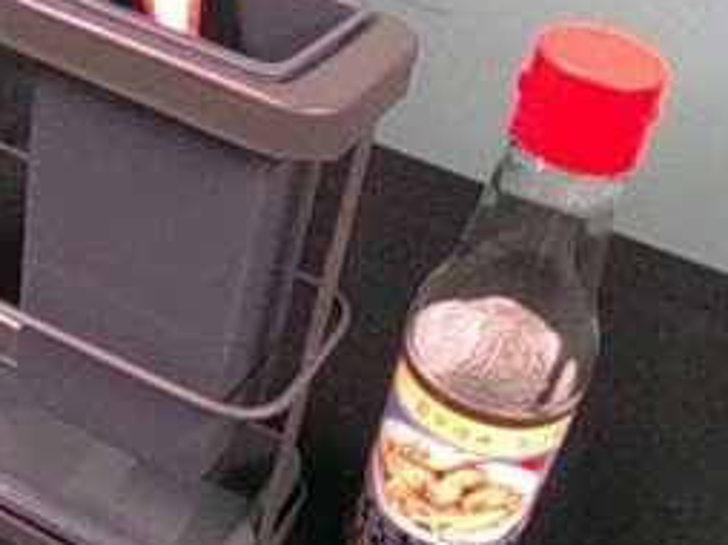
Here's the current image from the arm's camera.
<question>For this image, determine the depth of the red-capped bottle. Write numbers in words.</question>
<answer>twenty-six centimetres</answer>
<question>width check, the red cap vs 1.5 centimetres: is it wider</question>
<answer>yes</answer>
